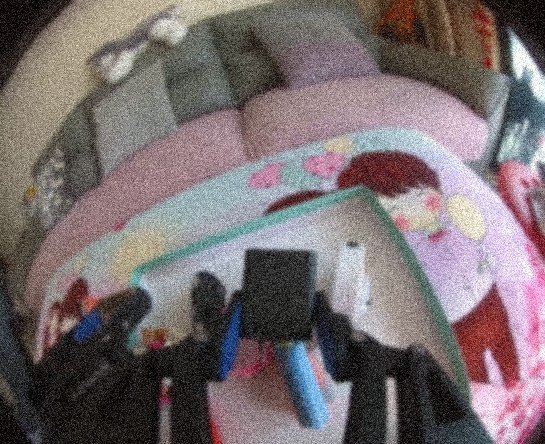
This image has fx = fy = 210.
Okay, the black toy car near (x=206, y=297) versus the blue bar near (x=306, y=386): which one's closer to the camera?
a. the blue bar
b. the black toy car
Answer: a
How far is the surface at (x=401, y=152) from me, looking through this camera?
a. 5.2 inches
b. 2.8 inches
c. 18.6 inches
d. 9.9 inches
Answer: d
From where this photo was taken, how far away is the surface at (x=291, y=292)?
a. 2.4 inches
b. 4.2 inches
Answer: b
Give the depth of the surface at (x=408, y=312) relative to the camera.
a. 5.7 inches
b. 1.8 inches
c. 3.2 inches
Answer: a
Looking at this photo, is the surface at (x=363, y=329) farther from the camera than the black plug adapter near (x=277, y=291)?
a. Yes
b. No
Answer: a
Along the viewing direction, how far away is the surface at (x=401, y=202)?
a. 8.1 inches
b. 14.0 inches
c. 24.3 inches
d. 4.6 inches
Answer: a
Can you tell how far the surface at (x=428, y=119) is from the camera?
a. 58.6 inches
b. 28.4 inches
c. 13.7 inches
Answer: c
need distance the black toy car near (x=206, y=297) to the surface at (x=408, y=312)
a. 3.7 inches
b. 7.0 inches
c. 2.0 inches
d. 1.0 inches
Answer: b
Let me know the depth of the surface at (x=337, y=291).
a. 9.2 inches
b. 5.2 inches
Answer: b
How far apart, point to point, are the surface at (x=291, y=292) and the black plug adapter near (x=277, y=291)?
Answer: 0.3 inches
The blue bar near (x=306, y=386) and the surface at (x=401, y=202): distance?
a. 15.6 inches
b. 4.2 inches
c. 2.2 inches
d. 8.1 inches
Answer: d
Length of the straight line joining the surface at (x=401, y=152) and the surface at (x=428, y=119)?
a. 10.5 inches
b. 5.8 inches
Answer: a
